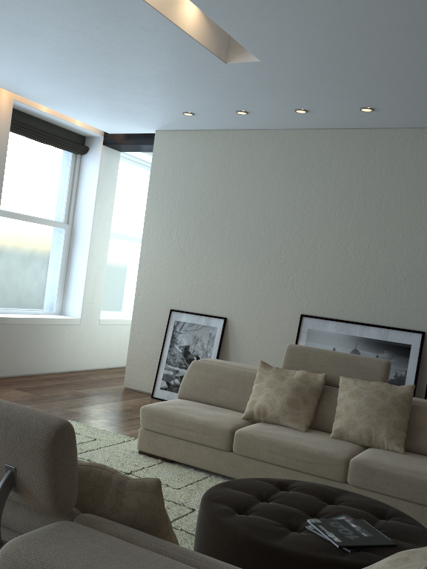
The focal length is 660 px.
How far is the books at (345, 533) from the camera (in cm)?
273.0
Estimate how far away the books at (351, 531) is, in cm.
275.4
